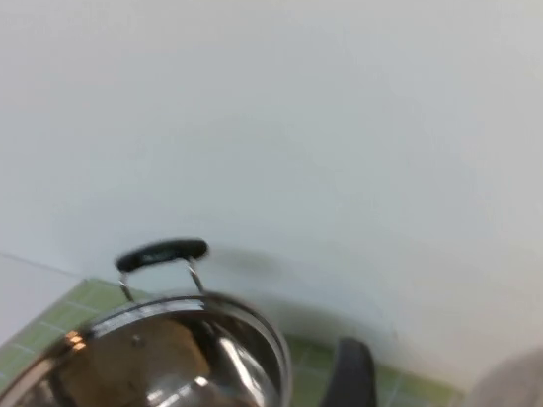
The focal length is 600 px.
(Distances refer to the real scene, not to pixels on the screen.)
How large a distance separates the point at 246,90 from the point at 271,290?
0.215 metres

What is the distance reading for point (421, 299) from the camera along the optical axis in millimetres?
469

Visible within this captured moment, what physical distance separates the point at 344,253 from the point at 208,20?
0.683 feet

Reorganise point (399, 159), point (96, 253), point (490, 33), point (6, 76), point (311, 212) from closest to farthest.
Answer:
point (490, 33)
point (399, 159)
point (311, 212)
point (6, 76)
point (96, 253)

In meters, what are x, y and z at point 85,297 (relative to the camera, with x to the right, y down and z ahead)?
(-0.233, 0.119, 0.757)

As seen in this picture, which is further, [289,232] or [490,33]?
[289,232]

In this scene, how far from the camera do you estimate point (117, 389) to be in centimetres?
50.8

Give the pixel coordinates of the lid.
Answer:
(534,394)

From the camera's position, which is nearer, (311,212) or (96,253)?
(311,212)

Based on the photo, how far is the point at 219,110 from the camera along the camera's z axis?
0.466 m

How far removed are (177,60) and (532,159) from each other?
0.860 ft

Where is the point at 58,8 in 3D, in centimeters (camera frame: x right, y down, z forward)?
(-17.1, -15.7, 49.6)

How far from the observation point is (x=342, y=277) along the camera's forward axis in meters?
0.505

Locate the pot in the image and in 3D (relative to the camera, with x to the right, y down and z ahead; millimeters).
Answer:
(149, 375), at (-105, 149, 517)

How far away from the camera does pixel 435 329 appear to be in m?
0.476

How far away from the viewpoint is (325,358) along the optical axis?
0.568 meters

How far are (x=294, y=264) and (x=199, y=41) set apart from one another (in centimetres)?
20.9

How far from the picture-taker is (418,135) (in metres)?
0.378

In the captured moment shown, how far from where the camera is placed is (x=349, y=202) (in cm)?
45.0
